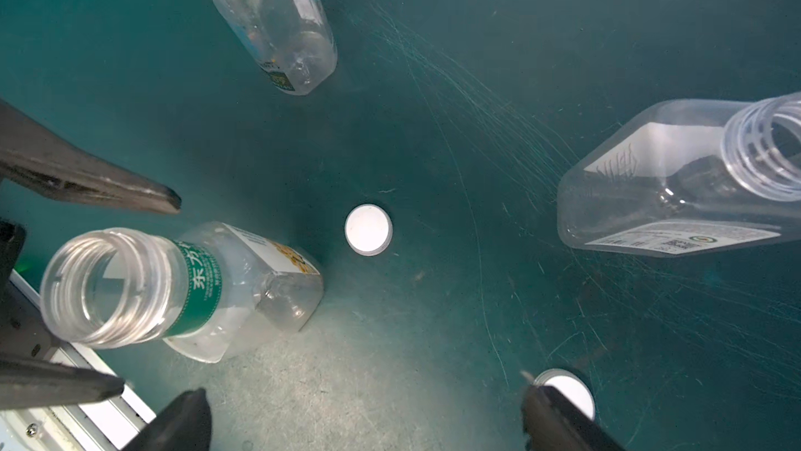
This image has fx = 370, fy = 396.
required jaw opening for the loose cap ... 41 mm
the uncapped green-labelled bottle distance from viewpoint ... 165 mm
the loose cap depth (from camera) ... 319 mm
